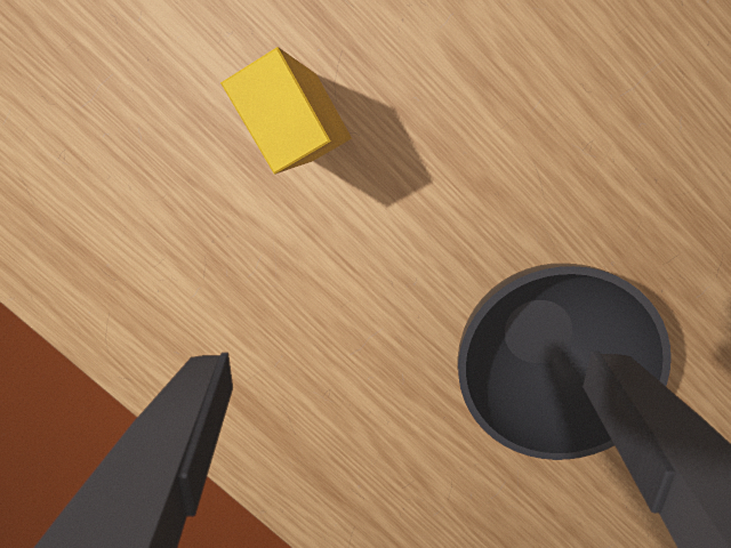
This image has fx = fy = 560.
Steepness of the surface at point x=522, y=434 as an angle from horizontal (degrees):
79°
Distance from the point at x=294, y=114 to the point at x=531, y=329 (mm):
202mm
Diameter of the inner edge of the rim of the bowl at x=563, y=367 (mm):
100mm
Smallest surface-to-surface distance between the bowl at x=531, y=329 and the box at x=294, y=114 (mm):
107mm
